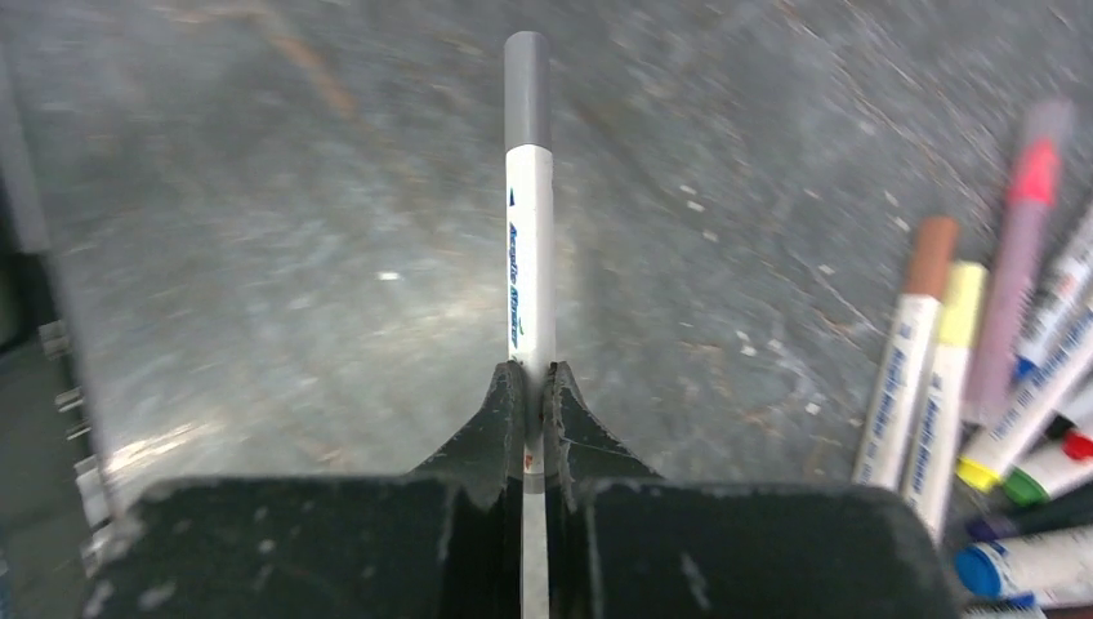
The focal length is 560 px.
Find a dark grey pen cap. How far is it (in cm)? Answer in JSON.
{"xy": [525, 45], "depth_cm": 14.6}
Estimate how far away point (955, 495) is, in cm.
19.8
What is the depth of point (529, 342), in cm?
14.8
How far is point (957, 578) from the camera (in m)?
0.194
